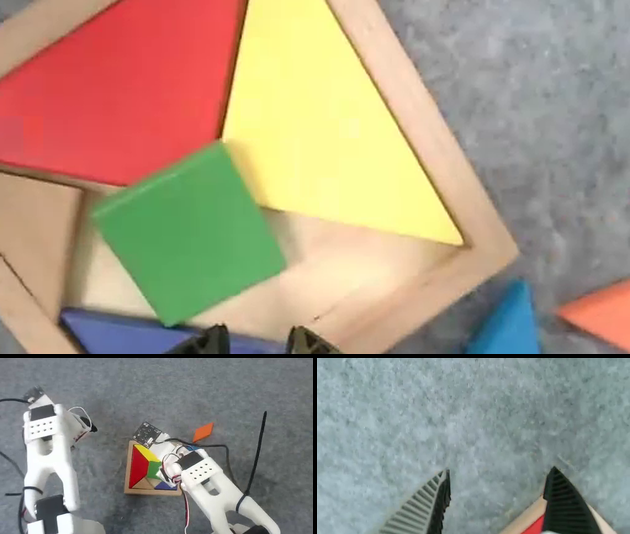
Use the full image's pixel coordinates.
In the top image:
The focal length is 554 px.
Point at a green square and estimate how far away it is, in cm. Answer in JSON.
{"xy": [189, 233], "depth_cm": 13.6}
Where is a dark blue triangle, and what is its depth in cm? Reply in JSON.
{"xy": [131, 337], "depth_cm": 14.2}
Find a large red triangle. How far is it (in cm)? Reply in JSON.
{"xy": [126, 84], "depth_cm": 13.2}
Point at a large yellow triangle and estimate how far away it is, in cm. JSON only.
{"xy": [322, 122], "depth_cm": 14.0}
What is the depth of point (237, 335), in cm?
15.2
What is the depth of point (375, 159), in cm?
14.3
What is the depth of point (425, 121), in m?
0.144
